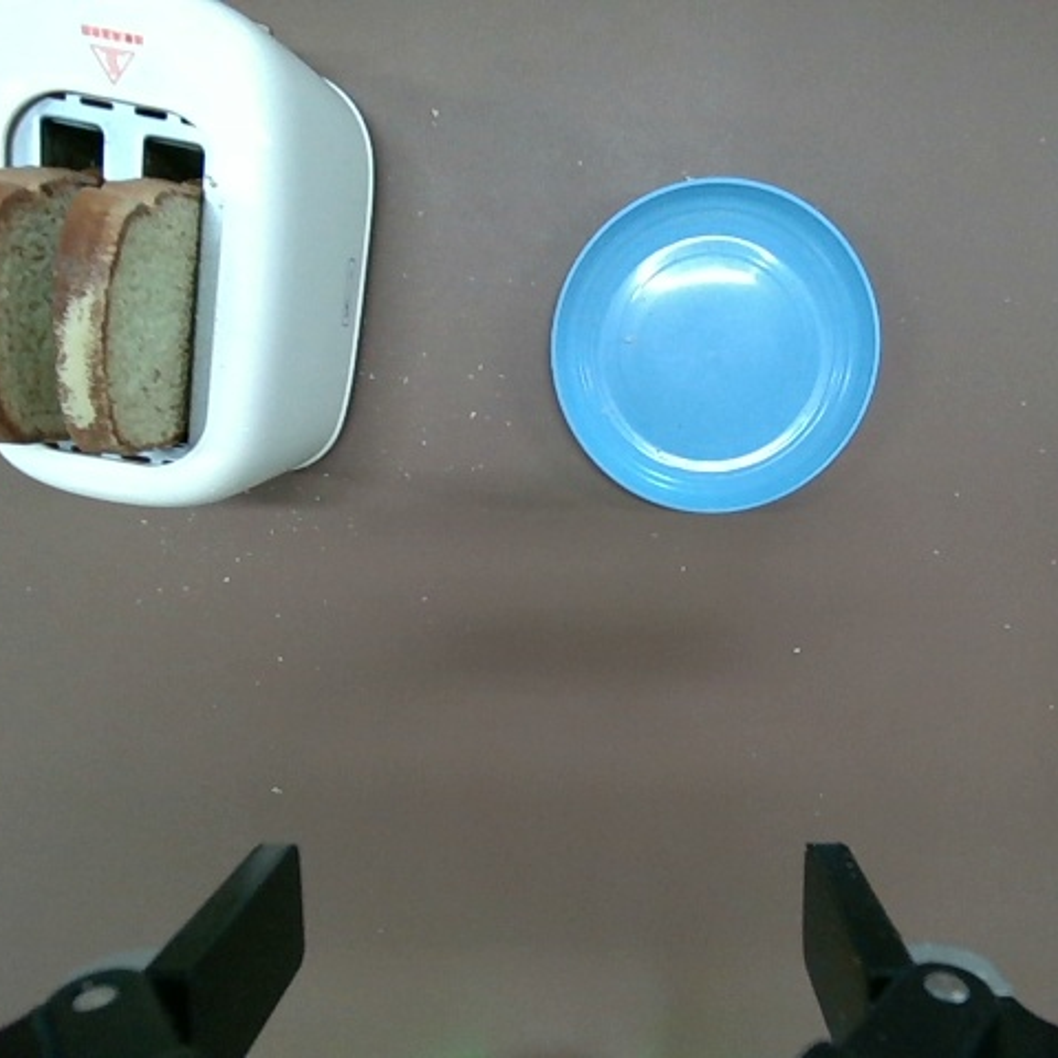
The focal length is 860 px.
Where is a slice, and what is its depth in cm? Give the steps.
Position in the image: (128, 252)
Opposite edges: (116, 450), (131, 182)
Span in the image = sqrt((131 - 116)^2 + (450 - 182)^2) = 268 px
True span: about 10.1 cm
Depth = focal length * true span / span in the image = 860 * 10.1 / 268 = 32.4 cm
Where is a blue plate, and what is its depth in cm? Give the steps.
Position in the image: (717, 325)
Opposite edges: (715, 179), (715, 512)
Span in the image = 512 - 179 = 333 px
True span: about 19.7 cm
Depth = focal length * true span / span in the image = 860 * 19.7 / 333 = 50.9 cm
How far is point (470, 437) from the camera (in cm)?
54.7
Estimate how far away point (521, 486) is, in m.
0.556
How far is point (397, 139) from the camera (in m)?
0.501
